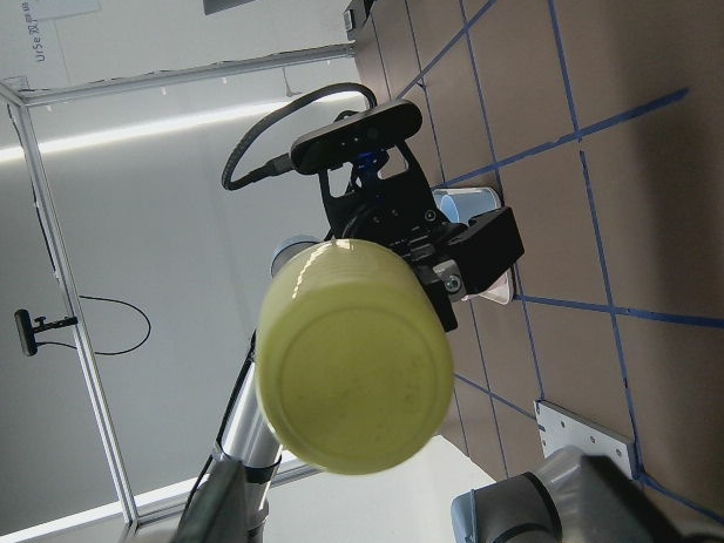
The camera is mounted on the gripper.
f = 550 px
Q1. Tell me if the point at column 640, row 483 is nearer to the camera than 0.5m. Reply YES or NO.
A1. NO

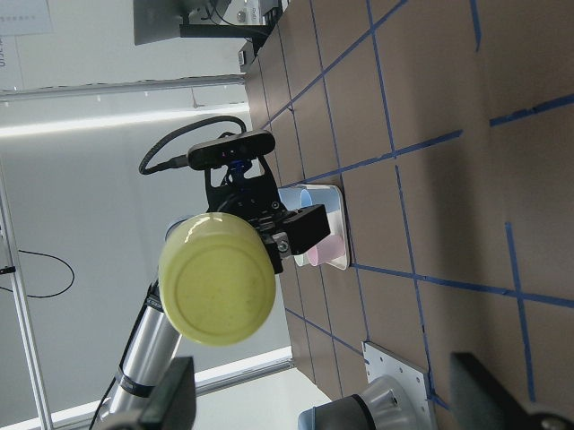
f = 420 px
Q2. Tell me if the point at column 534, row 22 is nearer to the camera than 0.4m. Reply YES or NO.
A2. NO

